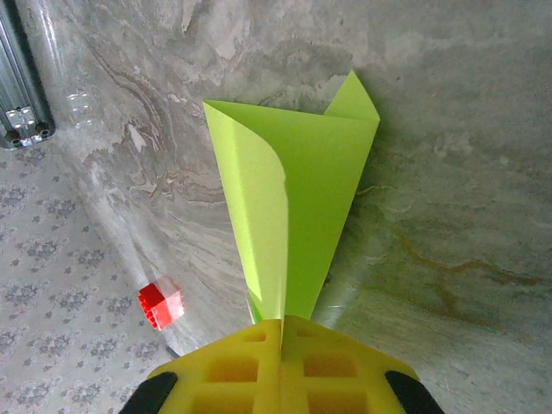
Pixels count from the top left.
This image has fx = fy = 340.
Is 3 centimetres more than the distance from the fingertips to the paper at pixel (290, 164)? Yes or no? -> no
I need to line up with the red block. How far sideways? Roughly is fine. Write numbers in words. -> left by fifteen centimetres
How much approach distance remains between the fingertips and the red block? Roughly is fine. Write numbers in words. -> twenty-six centimetres
